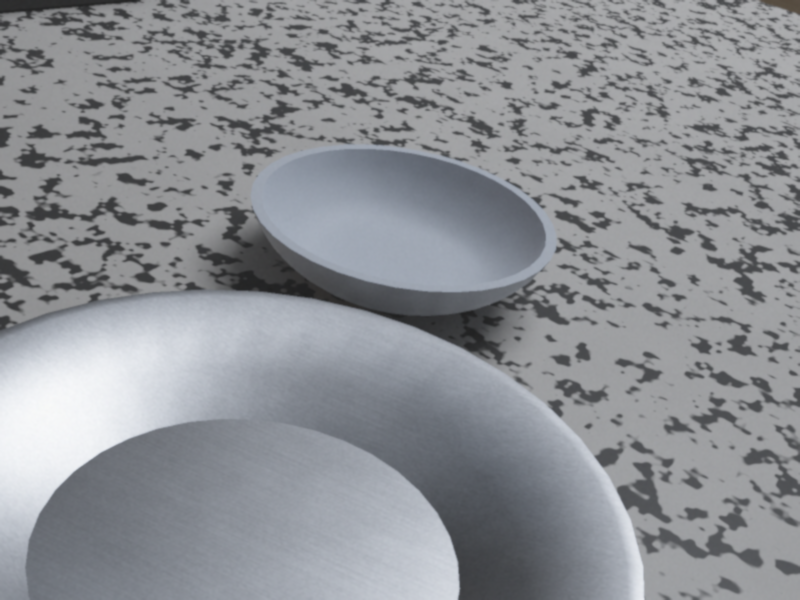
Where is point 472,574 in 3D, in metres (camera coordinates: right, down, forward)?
(0.014, 0.053, 0.220)

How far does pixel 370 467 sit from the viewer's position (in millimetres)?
245

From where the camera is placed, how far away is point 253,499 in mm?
230

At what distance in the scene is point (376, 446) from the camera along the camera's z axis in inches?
9.83

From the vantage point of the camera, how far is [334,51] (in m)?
0.479

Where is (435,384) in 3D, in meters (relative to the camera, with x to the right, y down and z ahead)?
(0.008, 0.019, 0.258)

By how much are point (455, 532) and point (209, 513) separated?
50mm

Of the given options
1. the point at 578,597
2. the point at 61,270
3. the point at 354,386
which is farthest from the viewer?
the point at 61,270

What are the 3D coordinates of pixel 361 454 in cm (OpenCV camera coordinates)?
(-0.8, 3.4, 24.8)

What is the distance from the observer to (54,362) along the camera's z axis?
0.242 m

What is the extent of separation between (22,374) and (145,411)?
1.05 inches

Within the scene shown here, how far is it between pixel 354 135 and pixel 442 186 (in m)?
0.069

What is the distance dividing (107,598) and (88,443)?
4.2cm

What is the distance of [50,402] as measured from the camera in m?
0.235

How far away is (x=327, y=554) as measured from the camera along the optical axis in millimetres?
220

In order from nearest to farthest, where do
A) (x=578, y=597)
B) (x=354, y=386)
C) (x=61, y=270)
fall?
(x=578, y=597) → (x=354, y=386) → (x=61, y=270)

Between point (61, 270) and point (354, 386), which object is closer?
point (354, 386)

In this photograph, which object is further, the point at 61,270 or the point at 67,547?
the point at 61,270

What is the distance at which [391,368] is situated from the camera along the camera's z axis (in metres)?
0.261

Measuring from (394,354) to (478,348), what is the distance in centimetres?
4.2

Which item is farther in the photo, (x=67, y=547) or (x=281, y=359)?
(x=281, y=359)

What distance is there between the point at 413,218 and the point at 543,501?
13.6 centimetres

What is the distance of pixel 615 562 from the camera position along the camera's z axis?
21.3 centimetres
